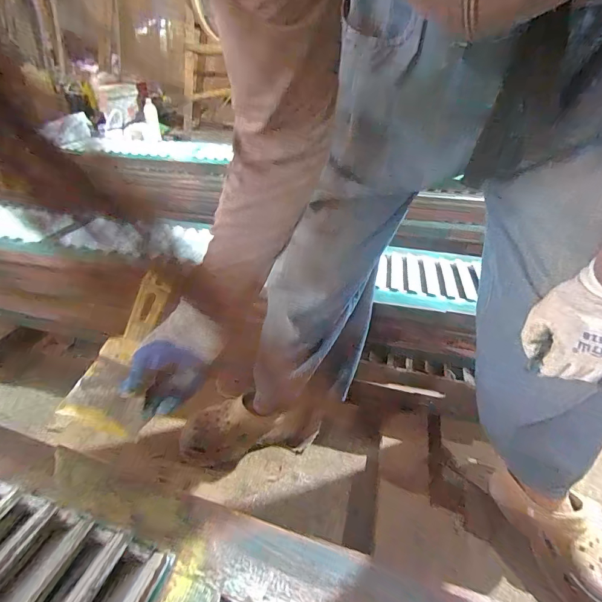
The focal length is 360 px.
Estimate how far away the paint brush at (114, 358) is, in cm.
41.8
